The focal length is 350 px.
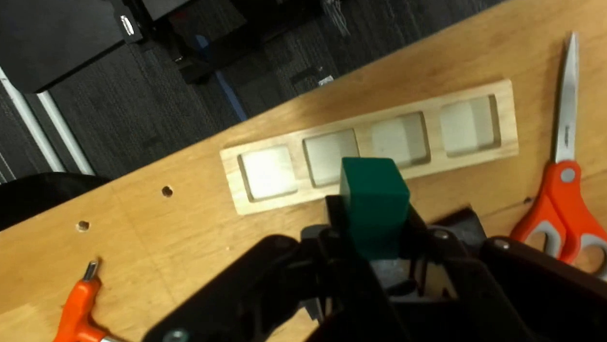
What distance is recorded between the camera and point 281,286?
11.6cm

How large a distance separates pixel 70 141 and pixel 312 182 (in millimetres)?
1193

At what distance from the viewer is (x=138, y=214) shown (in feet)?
0.955

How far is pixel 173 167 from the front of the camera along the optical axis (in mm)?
280

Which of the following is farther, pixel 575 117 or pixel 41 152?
pixel 41 152

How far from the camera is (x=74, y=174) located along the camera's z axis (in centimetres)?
114.3

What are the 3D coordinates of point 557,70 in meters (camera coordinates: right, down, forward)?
(0.181, -0.072, 0.254)

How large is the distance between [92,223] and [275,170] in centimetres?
16.2

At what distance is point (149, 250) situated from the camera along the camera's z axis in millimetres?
297

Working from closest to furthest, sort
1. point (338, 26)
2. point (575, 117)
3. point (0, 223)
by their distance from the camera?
point (575, 117) < point (338, 26) < point (0, 223)

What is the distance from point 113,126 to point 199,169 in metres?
1.060

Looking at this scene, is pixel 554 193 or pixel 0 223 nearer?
pixel 554 193

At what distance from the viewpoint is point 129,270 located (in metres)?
0.302

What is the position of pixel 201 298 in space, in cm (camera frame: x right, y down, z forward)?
(-2.7, 3.4, 9.4)

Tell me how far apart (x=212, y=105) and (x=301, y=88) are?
29.1 cm

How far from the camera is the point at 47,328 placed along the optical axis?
317 mm

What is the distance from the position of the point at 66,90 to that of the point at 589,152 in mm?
1351

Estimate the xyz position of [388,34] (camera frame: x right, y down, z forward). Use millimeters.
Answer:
(256, -413, 1076)

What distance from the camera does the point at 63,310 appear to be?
29.5 centimetres

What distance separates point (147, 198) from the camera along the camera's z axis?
11.32 inches

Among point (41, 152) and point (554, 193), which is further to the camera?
point (41, 152)

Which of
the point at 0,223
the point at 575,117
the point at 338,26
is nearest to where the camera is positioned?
the point at 575,117

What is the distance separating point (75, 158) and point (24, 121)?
19.3 centimetres
